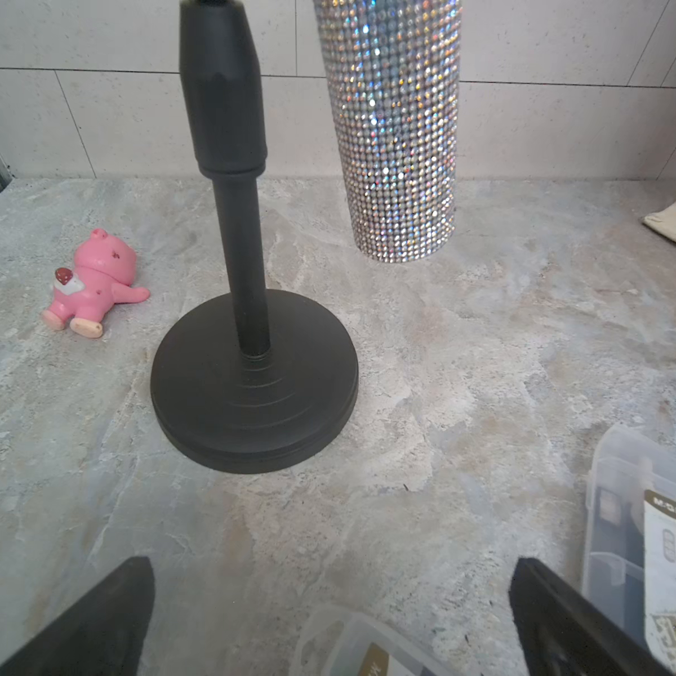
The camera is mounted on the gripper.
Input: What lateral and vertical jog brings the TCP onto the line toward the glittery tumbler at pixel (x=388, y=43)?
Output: Right 0.6 in; up 4.4 in.
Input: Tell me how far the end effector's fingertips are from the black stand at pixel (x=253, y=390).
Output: About 4.4 in.
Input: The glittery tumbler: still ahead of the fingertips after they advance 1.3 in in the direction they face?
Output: Yes.
